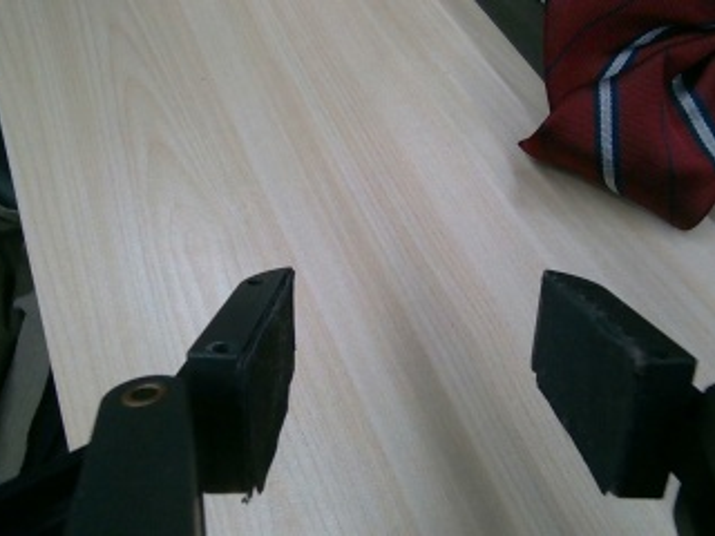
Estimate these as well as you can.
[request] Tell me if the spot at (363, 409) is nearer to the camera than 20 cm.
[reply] Yep
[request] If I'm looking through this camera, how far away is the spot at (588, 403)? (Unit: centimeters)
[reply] Close to 8.1 cm.
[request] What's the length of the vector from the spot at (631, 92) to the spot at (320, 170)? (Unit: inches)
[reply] About 4.5 in.
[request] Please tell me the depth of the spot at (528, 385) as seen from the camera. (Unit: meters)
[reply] Maybe 0.161 m.
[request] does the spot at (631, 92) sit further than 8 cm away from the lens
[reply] Yep
